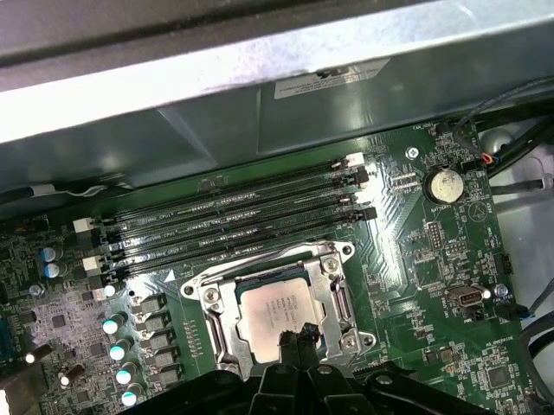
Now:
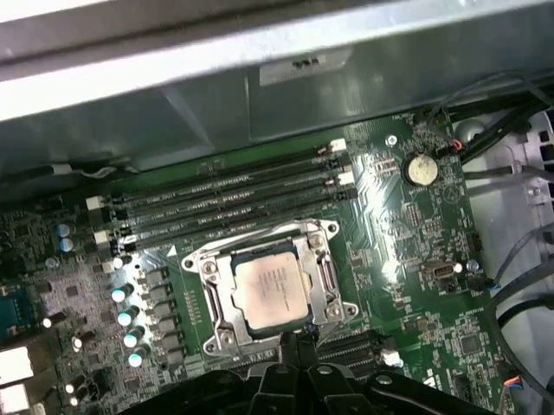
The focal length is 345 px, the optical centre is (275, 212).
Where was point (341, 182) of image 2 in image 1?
[358, 201]
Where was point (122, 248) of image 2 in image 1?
[114, 274]
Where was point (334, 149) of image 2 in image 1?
[350, 163]
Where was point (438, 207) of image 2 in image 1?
[463, 227]
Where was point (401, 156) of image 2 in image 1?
[422, 171]
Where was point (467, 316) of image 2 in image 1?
[494, 345]
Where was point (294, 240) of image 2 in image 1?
[306, 264]
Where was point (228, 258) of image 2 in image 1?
[232, 284]
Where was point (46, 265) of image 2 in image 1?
[30, 293]
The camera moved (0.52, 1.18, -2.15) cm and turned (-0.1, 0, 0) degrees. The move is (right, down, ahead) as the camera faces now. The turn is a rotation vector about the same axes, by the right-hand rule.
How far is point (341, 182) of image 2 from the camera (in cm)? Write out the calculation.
In image 1: (358, 201)
Lens distortion: small
Corrected for the turn = (358, 201) rotated by (0.1, 0, 0) degrees = (358, 200)
Disparity in y = 200 - 182 = 18 px
Pixels from centre = 200 - 212 = -12 px
Depth = (focal length * move down - pixels from centre * move ahead) / disparity = (345 * 1.18 - (-12) * (-2.15)) / 18 = (407.1 - 25.8) / 18 = 381.3 / 18 = 21.2 cm
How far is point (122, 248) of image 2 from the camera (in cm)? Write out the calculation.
In image 1: (114, 274)
Lens distortion: small
Corrected for the turn = (114, 274) rotated by (0.1, 0, 0) degrees = (114, 273)
Disparity in y = 273 - 248 = 25 px
Pixels from centre = 273 - 212 = 61 px
Depth = (focal length * move down - pixels from centre * move ahead) / disparity = (345 * 1.18 - 61 * (-2.15)) / 25 = (407.1 - (-131.15)) / 25 = 538.25 / 25 = 21.5 cm
